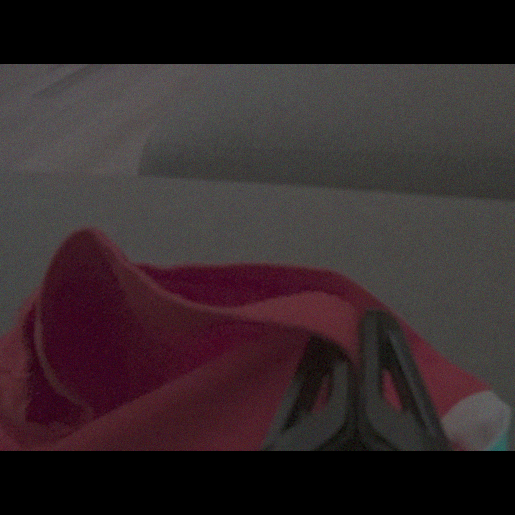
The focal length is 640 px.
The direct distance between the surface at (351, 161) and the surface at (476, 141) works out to 0.114 m.
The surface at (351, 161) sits 0.584 m from the camera.
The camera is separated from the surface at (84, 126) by 1.720 m.
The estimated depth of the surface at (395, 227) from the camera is 0.379 m.
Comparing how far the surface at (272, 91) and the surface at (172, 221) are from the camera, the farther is the surface at (272, 91).
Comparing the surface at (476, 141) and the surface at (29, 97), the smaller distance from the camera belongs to the surface at (476, 141).
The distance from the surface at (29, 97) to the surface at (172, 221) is 1.733 m.
